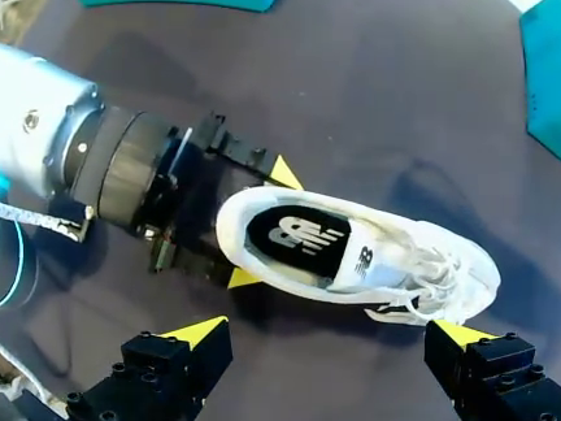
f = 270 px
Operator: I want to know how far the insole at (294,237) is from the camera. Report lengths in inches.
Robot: ~9.2 inches
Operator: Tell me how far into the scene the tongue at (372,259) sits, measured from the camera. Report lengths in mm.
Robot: ~176 millimeters
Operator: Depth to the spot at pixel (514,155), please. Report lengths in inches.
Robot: ~10.8 inches
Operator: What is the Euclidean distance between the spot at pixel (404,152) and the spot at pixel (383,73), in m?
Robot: ~0.101 meters
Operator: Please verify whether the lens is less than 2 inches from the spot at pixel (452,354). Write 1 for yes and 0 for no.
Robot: 0
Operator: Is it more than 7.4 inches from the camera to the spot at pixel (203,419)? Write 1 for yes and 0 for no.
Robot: 1
